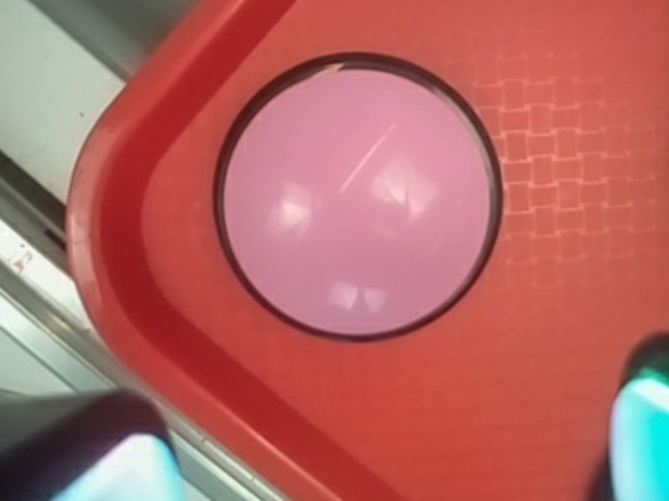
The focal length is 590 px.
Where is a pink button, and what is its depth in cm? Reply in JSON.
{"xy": [358, 197], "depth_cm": 15.1}
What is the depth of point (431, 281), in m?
0.15
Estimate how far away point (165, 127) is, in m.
0.17
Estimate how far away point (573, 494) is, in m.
0.20
